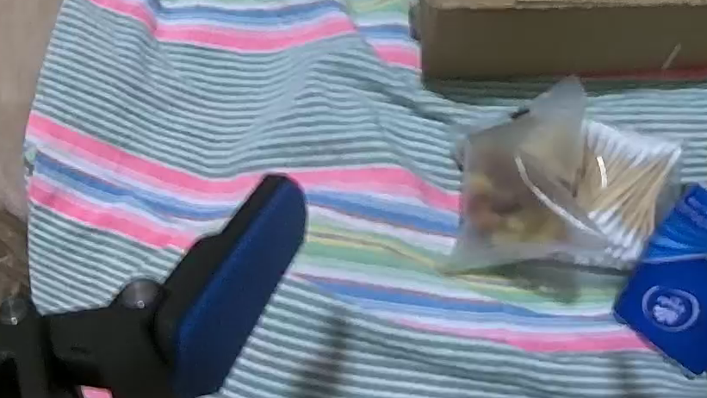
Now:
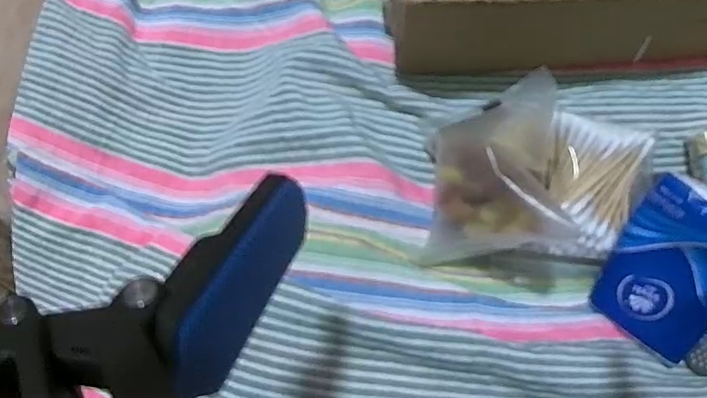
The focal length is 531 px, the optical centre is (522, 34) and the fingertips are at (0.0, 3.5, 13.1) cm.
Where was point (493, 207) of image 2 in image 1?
[521, 216]
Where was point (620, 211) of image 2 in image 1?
[647, 221]
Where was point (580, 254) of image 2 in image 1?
[607, 264]
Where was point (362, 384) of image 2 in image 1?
[383, 392]
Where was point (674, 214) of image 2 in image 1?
[703, 225]
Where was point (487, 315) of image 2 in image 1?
[513, 325]
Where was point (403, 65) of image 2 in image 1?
[430, 69]
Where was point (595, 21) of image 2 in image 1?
[626, 28]
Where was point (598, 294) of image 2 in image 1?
[623, 304]
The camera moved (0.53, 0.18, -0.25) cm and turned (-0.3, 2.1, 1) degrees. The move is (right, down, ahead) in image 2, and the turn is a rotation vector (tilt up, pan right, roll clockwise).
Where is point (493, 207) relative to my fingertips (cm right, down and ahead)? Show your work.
Same point in image 1: (521, 216)
Lens distortion: too large to triangulate
Depth by eye ≈ 22.0 cm
Right of the camera ≈ -1.3 cm
Down from the camera ≈ 7.5 cm
Offset = (right, down, depth) - fingertips = (-1.3, 7.5, 22.0) - (0.0, 3.5, 13.1) = (-1.3, 4.0, 8.9) cm
Would closing now pinch that exact spot? no
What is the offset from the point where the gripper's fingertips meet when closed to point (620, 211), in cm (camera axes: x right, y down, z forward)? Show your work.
Same point in image 1: (647, 221)
Lens distortion: too large to triangulate
Depth by eye ≈ 24.2 cm
Right of the camera ≈ 4.7 cm
Down from the camera ≈ 8.5 cm
Offset = (right, down, depth) - fingertips = (4.7, 8.5, 24.2) - (0.0, 3.5, 13.1) = (4.7, 5.0, 11.1) cm
Would closing now pinch that exact spot? no
